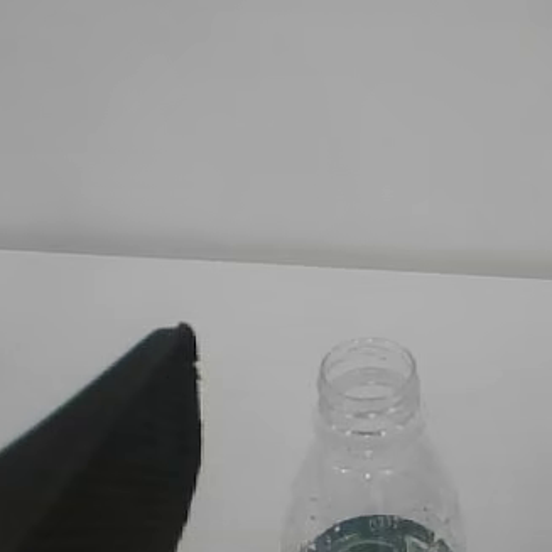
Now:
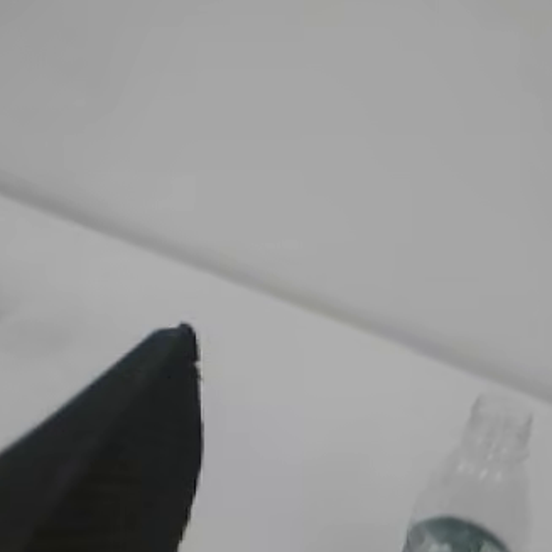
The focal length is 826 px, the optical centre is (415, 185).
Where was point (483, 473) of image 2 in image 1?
[369, 456]
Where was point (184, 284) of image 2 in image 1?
out of view
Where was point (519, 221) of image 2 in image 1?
[348, 60]
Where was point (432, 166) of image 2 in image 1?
[212, 21]
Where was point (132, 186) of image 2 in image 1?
out of view
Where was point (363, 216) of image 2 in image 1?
[149, 116]
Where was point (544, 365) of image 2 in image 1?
[435, 225]
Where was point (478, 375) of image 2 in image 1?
[362, 262]
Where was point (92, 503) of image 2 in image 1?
on the gripper
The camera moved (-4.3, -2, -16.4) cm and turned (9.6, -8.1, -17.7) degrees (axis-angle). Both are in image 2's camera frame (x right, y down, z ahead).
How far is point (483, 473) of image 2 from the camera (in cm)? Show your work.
In image 1: (369, 456)
Lens distortion: small
Without the rotation = (369, 456) rotated by (-9.6, 8.1, 17.7) degrees = (377, 605)
Disparity in y = 605 - 473 = 132 px
Pixels from centre = 605 - 185 = 420 px
Depth = (focal length · move down - pixels from centre · move ahead) / disparity = (826 · (-2) - 420 · (-16.4)) / 132 = (-1652 - (-6888)) / 132 = 5236 / 132 = 39.7 cm
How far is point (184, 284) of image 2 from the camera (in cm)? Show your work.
In image 1: out of view, so can't triangulate
Depth by eye ≈ 75.8 cm
